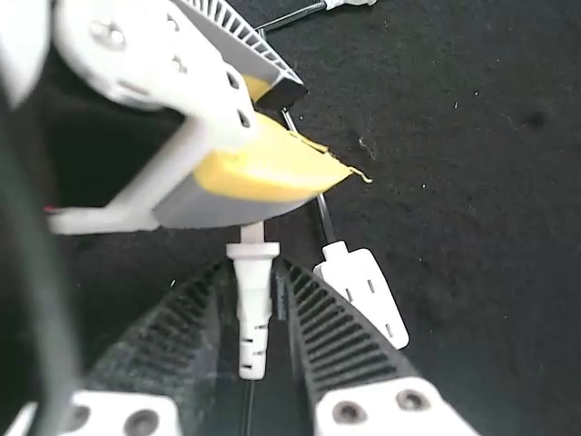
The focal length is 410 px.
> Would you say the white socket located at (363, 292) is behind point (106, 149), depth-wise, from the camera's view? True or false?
True
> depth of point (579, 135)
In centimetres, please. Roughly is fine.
28 cm
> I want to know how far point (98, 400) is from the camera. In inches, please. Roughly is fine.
3 in
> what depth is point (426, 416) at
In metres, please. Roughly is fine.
0.07 m
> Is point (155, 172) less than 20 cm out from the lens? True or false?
True
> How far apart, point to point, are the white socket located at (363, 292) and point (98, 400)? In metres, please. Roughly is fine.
0.14 m
